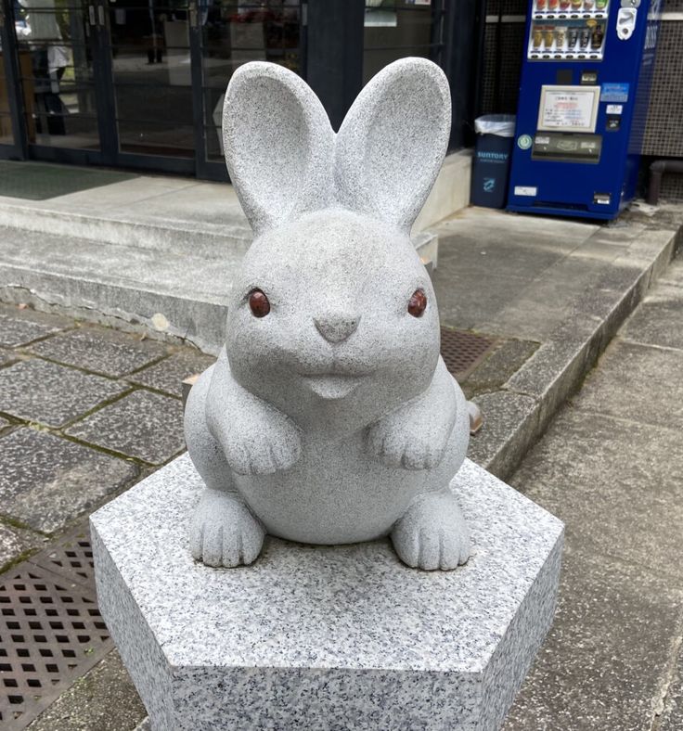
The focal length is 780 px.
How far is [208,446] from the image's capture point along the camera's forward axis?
2.01 meters

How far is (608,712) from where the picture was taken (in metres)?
2.33

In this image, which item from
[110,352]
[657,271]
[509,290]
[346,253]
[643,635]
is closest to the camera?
[346,253]

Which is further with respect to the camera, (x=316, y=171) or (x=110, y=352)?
(x=110, y=352)

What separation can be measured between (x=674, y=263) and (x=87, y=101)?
591 cm

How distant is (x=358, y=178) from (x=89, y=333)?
11.1ft

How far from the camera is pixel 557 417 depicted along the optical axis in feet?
13.9

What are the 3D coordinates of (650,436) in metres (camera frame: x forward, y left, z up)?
(4.05, -1.60, -0.37)

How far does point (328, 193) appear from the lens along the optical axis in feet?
5.78

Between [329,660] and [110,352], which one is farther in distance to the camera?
[110,352]

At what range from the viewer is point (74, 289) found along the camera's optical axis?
15.9ft

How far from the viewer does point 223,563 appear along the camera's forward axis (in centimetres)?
199

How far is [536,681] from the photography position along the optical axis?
8.05 feet

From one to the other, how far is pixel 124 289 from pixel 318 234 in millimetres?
3263

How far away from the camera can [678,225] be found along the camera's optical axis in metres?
7.43

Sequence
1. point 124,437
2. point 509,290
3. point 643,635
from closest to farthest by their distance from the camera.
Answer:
point 643,635
point 124,437
point 509,290

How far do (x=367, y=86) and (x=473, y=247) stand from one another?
4.94 metres

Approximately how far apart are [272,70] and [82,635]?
176cm

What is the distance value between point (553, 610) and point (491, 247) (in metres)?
4.71

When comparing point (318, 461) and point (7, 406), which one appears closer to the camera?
point (318, 461)

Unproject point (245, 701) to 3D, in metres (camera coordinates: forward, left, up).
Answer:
(1.75, 0.21, -0.75)

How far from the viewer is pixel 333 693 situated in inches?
68.8

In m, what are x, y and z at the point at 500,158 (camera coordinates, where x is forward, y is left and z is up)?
(7.80, -1.59, 2.07)
